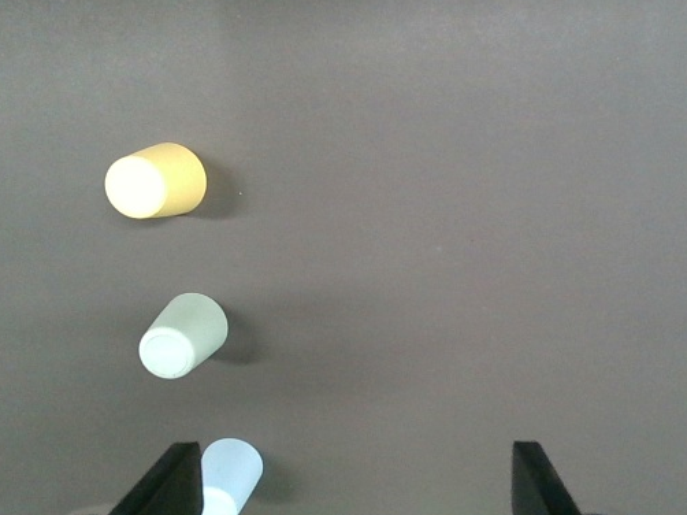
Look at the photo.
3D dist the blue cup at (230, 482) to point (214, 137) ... 375 mm
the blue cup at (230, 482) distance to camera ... 587 mm
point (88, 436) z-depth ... 665 mm
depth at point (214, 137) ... 565 mm
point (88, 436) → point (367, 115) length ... 512 mm
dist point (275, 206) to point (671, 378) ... 498 mm
